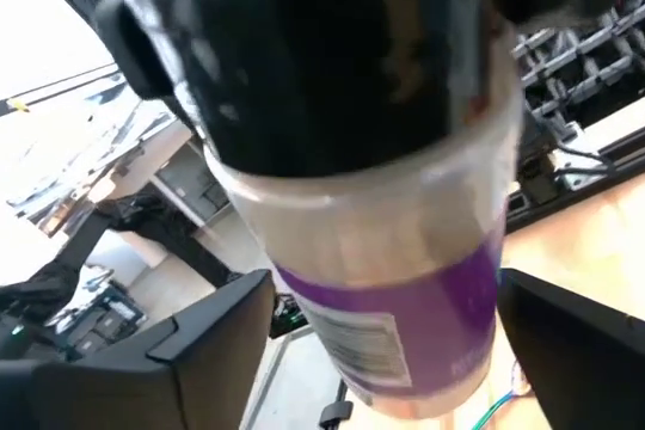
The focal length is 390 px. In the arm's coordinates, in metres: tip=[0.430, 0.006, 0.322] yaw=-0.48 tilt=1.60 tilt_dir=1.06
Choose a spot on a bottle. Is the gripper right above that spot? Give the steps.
Bottle: pixel (350, 97)
Where the gripper would land: below the image
Gap right in the image ≈ 0.024 m
Gap up in the image ≈ -0.053 m, after correcting for the viewing angle (in raw pixels, the point is above the landing spot)
Image right, in the arm's axes = (cos(yaw), sin(yaw)) = (cos(-0.48), sin(-0.48)) = (0.887, -0.462)
Image up, in the arm's axes = (-sin(yaw), cos(yaw)) = (0.462, 0.887)
Move = gap right * image right + gap up * image up = 0.024 * (0.887, -0.462) + (-0.053) * (0.462, 0.887) = (-0.003, -0.058) m
Target = tip + move = (0.430, 0.006) + (-0.003, -0.058) = (0.427, -0.052) m
Distance to move = sqrt((-0.003)^2 + (-0.058)^2) = 0.058 m
Lined up (within 0.02 m)? 0.058 >= 0.02, so no
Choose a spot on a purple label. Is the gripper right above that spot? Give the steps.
Purple label: pixel (406, 333)
Where the gripper would land: below the image
Gap right in the image ≈ 0.006 m
Gap up in the image ≈ -0.035 m, after correcting for the viewing angle (in raw pixels, the point is above the landing spot)
Image right, in the arm's axes = (cos(yaw), sin(yaw)) = (cos(-0.48), sin(-0.48)) = (0.887, -0.462)
Image up, in the arm's axes = (-sin(yaw), cos(yaw)) = (0.462, 0.887)
Move = gap right * image right + gap up * image up = 0.006 * (0.887, -0.462) + (-0.035) * (0.462, 0.887) = (-0.011, -0.034) m
Target = tip + move = (0.430, 0.006) + (-0.011, -0.034) = (0.419, -0.028) m
Distance to move = sqrt((-0.011)^2 + (-0.034)^2) = 0.036 m
Lined up (within 0.02 m)? 0.036 >= 0.02, so no
